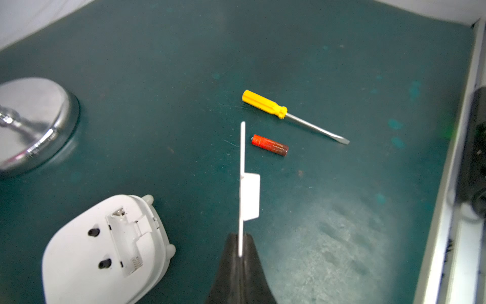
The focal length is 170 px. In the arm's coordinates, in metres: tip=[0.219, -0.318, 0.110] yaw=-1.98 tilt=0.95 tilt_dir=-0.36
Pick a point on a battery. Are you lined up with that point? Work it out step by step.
Battery: at (260, 141)
Where the gripper would land if it went straight down: (247, 243)
Offset right in the image ≈ 0.020 m
Offset up in the image ≈ 0.110 m
Image right, in the arm's axes = (cos(yaw), sin(yaw)) = (cos(-1.98), sin(-1.98)) = (-0.398, -0.917)
Image up, in the arm's axes = (-sin(yaw), cos(yaw)) = (0.917, -0.398)
Move = offset right * image right + offset up * image up = 0.020 * (-0.398, -0.917) + 0.110 * (0.917, -0.398) = (0.093, -0.062) m
Goal = tip + move = (0.219, -0.318) + (0.093, -0.062) = (0.312, -0.380) m
Distance to move = sqrt(0.093^2 + (-0.062)^2) = 0.112 m
Lined up (within 0.02 m)? 0.112 >= 0.02, so no
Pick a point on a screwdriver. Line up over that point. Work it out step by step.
Screwdriver: at (252, 98)
Where the gripper would land if it went straight down: (247, 243)
Offset right in the image ≈ 0.011 m
Offset up in the image ≈ 0.173 m
Image right, in the arm's axes = (cos(yaw), sin(yaw)) = (cos(-1.98), sin(-1.98)) = (-0.398, -0.917)
Image up, in the arm's axes = (-sin(yaw), cos(yaw)) = (0.917, -0.398)
Move = offset right * image right + offset up * image up = 0.011 * (-0.398, -0.917) + 0.173 * (0.917, -0.398) = (0.154, -0.079) m
Goal = tip + move = (0.219, -0.318) + (0.154, -0.079) = (0.373, -0.397) m
Distance to move = sqrt(0.154^2 + (-0.079)^2) = 0.173 m
Already lined up (within 0.02 m)? 0.173 >= 0.02, so no
